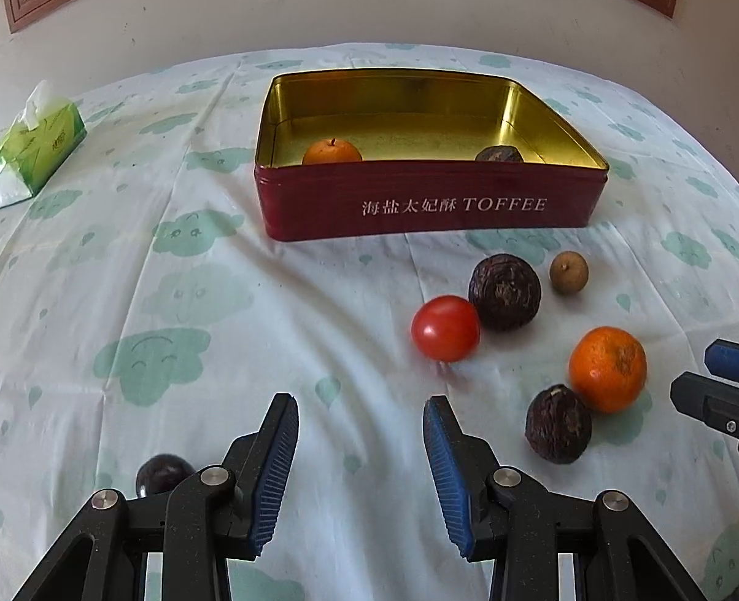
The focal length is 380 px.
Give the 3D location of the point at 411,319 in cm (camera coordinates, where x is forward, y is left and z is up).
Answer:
(19.0, -2.1, -0.9)

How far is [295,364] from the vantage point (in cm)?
17.2

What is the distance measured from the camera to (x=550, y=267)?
21.9 centimetres

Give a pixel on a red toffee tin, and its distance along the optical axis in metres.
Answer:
(431, 204), 0.217 metres

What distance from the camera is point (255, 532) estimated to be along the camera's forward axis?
0.211 ft

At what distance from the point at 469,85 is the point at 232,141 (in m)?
0.234

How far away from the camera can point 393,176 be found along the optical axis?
0.199 metres

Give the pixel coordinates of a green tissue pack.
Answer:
[33,155]

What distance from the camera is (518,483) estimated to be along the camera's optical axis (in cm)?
7.4

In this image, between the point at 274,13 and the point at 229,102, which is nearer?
the point at 229,102

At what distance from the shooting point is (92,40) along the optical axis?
1.619 ft

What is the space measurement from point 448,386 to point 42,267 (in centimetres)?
29.8

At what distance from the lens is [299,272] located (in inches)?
8.21

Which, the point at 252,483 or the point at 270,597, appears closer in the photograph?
the point at 252,483

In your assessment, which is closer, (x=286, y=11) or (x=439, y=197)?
(x=439, y=197)

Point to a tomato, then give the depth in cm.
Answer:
[444, 328], 16.0 cm

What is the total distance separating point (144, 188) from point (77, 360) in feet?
0.531

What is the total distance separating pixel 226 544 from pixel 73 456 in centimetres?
13.9

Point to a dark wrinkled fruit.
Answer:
(499,156)

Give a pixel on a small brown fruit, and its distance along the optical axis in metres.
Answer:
[569,273], 0.192 metres

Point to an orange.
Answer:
(607, 370)

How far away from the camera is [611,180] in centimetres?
29.7

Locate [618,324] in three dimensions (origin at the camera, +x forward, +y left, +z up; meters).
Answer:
(0.192, -0.151, -0.014)
